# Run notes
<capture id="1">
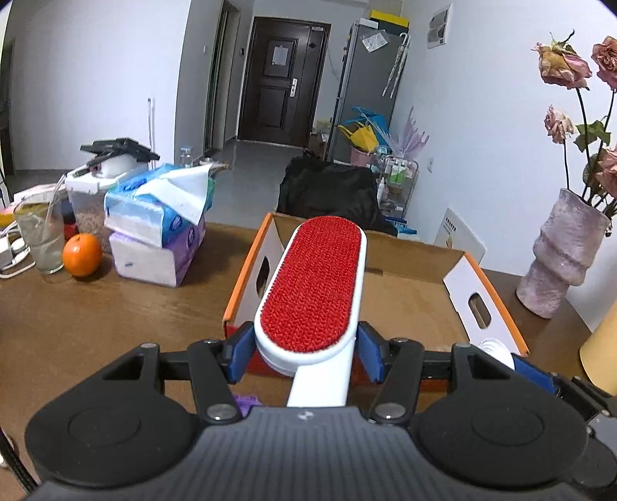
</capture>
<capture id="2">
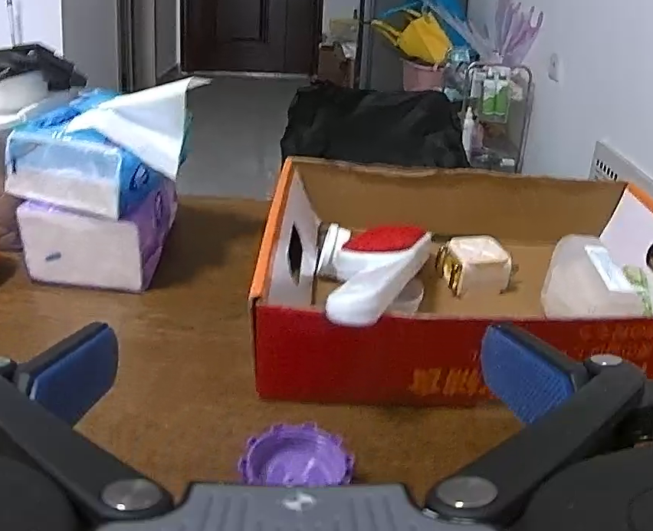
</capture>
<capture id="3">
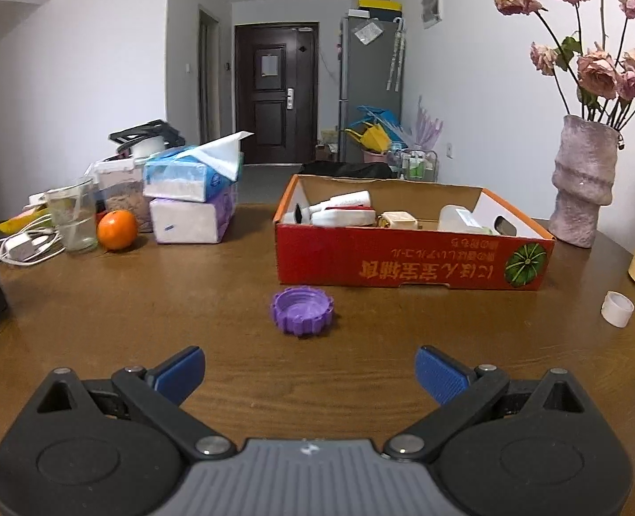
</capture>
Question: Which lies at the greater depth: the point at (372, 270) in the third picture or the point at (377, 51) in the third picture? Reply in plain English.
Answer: The point at (377, 51) in the third picture is further away.

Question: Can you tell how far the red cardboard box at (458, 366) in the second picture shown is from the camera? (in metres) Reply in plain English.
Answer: Roughly 0.31 meters from the viewpoint.

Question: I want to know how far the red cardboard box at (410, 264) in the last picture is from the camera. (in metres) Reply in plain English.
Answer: It's roughly 0.34 meters from the lens.

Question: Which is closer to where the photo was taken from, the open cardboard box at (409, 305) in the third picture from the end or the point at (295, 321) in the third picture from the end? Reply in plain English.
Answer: The point at (295, 321) in the third picture from the end is nearer the lens.

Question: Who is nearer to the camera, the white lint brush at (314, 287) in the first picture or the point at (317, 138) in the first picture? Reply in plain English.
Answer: Pretty sure it's the white lint brush at (314, 287) in the first picture.

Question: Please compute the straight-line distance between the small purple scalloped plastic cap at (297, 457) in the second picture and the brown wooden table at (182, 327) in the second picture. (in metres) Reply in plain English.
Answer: About 0.15 meters apart.

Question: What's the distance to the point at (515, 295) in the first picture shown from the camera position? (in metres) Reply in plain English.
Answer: That's 0.48 meters.

